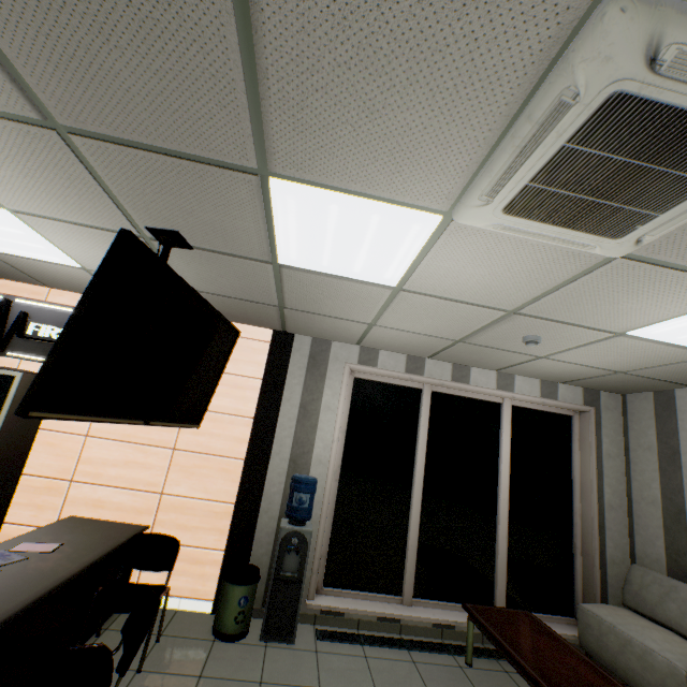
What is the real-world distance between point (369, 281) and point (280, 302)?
1.19 m

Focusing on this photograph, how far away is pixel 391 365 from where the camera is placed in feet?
15.5

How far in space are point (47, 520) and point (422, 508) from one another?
437 cm

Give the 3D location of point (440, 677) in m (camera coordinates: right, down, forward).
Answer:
(0.94, 3.22, 3.31)

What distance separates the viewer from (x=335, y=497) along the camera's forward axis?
4363 millimetres

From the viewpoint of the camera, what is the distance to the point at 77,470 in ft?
12.9

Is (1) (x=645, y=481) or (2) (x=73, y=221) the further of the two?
(1) (x=645, y=481)

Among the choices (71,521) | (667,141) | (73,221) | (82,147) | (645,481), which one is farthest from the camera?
(645,481)

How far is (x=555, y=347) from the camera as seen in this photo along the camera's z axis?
355 centimetres

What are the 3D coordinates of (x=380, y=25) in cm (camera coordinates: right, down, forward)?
(11, -97, 105)

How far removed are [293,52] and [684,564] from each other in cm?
602

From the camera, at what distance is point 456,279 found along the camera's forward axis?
2.50 metres

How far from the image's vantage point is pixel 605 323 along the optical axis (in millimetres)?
2822

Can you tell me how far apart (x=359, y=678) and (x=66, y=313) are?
510cm

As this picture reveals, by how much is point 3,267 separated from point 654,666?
308 inches

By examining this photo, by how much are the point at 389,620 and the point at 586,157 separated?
4776 millimetres

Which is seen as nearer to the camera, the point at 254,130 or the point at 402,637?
the point at 254,130

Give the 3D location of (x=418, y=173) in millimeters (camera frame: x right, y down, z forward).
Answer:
(346, -789, 1593)

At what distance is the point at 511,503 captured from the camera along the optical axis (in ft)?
15.3

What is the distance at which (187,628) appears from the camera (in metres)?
3.43

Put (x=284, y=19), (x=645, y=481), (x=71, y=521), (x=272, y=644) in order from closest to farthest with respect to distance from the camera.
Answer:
1. (x=284, y=19)
2. (x=272, y=644)
3. (x=71, y=521)
4. (x=645, y=481)

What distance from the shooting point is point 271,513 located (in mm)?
4098

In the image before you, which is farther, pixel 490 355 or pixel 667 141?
pixel 490 355
